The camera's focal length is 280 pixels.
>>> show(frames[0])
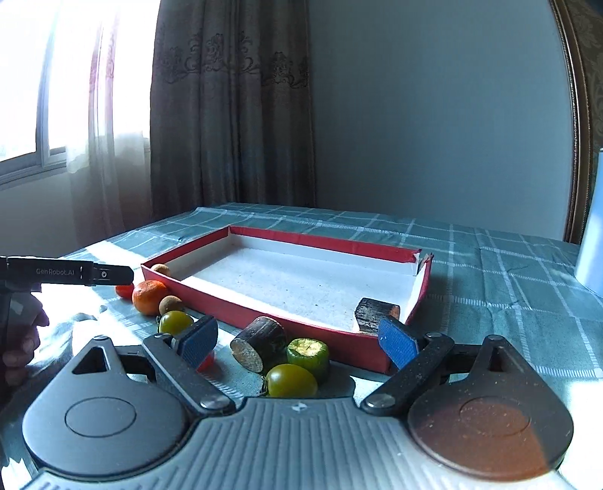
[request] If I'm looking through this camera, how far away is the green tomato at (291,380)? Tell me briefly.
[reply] Around 16.0 cm.
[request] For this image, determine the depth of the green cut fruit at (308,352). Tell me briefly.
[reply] Estimated at 18.9 cm.
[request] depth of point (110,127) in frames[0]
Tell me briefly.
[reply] Somewhere near 76.1 cm.
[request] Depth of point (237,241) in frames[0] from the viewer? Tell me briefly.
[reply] The depth is 46.4 cm.
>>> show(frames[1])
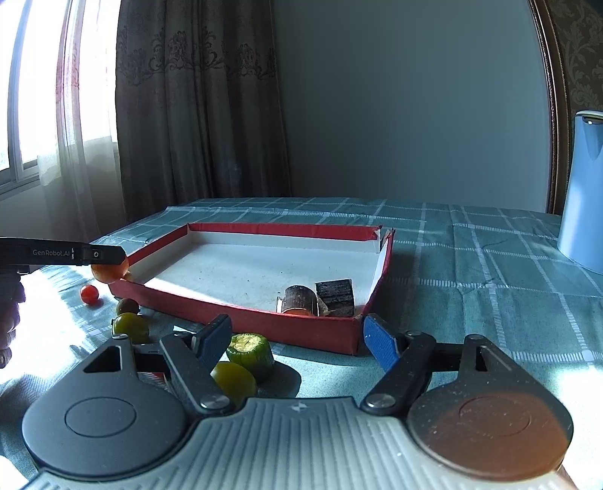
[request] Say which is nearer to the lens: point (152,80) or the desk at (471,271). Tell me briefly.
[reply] The desk at (471,271) is closer to the camera.
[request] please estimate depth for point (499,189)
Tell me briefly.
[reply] 83.5 cm, roughly.
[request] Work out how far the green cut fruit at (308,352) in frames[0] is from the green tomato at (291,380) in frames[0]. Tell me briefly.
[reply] It comes to 3.2 cm.
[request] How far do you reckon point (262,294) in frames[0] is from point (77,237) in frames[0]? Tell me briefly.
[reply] roughly 86.4 cm
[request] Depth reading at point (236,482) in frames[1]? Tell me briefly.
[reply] 3.4 cm.
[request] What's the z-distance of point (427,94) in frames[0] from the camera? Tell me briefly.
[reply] It's 95.0 cm away.
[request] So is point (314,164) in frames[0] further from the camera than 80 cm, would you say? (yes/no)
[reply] Yes.
